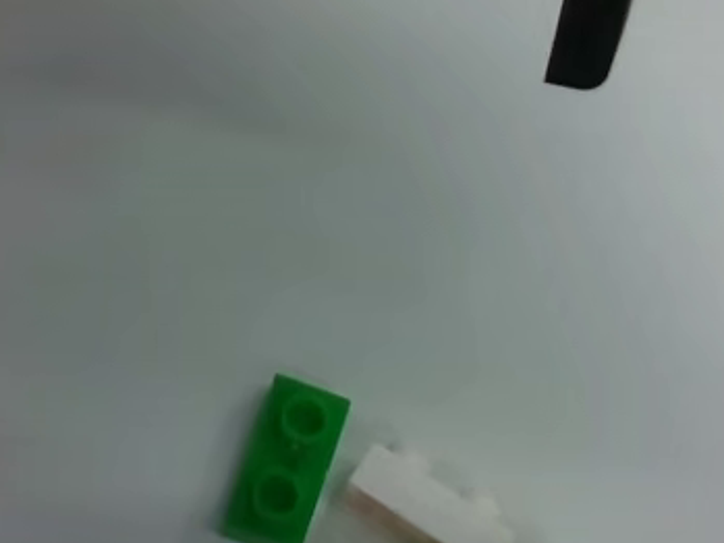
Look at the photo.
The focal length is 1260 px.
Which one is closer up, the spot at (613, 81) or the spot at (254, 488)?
spot at (254, 488)
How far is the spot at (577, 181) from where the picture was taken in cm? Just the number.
27.3
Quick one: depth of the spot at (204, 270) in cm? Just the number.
24.9
